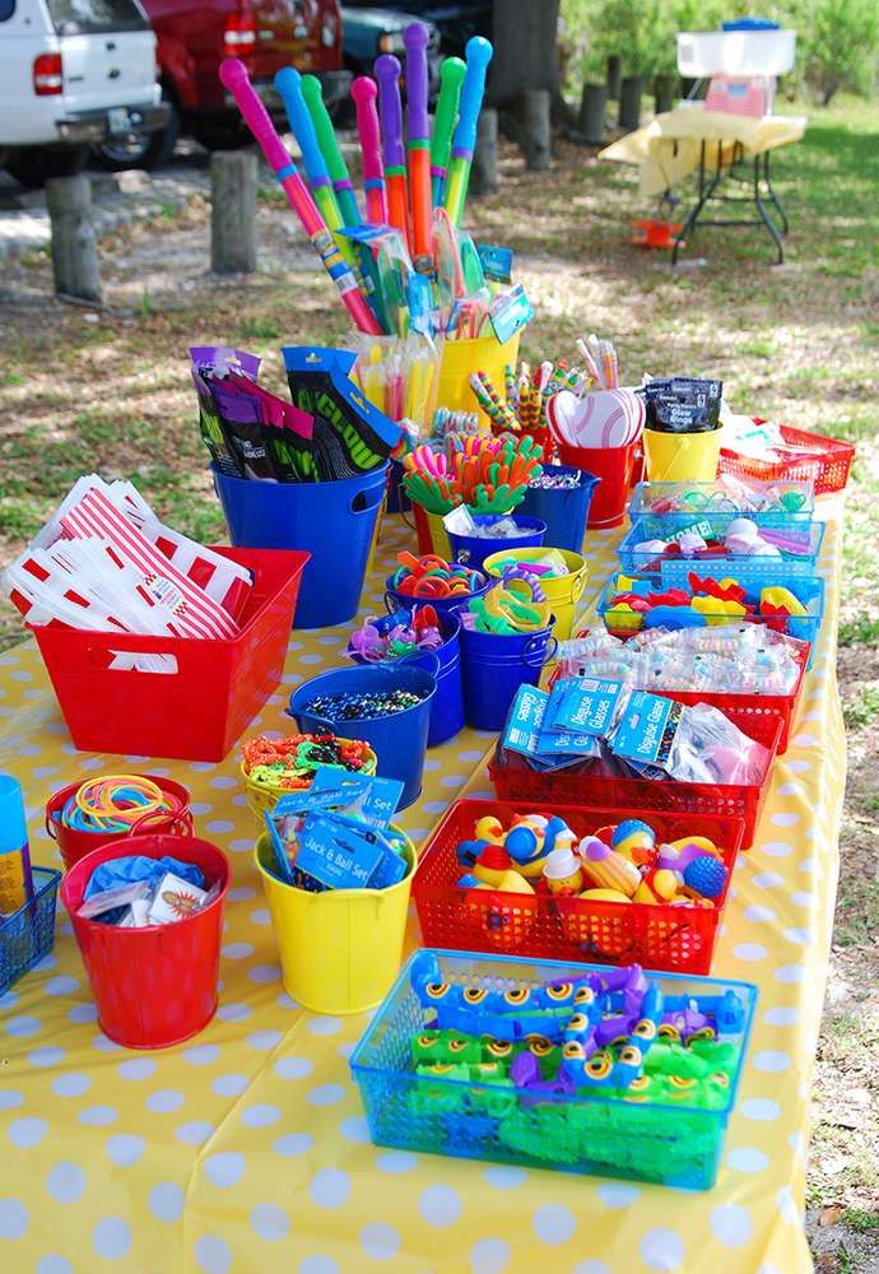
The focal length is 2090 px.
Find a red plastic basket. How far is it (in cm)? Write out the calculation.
Pixel: (567, 915)
Opposite edges: (412, 889), (722, 907)
Size in pixels = sqrt((722 - 412)**2 + (907 - 889)**2) = 311 px
Physical size ~ 23.2 cm
Depth = focal length * physical size / size in pixels = 2090 * 23.2 / 311 = 155.9 cm
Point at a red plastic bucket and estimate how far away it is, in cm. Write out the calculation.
Pixel: (153, 957)
Opposite edges: (150, 835), (153, 1046)
Size in pixels = sqrt((153 - 150)**2 + (1046 - 835)**2) = 211 px
Physical size ~ 15.0 cm
Depth = focal length * physical size / size in pixels = 2090 * 15.0 / 211 = 148.6 cm
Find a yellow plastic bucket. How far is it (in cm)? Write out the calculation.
Pixel: (336, 938)
Opposite edges: (254, 858), (390, 985)
Size in pixels = sqrt((390 - 254)**2 + (985 - 858)**2) = 186 px
Physical size ~ 13.4 cm
Depth = focal length * physical size / size in pixels = 2090 * 13.4 / 186 = 150.6 cm
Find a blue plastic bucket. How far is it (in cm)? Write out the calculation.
Pixel: (312, 531)
Opposite edges: (214, 469), (362, 577)
Size in pixels = sqrt((362 - 214)**2 + (577 - 469)**2) = 183 px
Physical size ~ 19.1 cm
Depth = focal length * physical size / size in pixels = 2090 * 19.1 / 183 = 218.1 cm
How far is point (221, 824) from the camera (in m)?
1.799
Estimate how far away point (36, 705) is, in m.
2.052
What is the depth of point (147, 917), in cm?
145.2
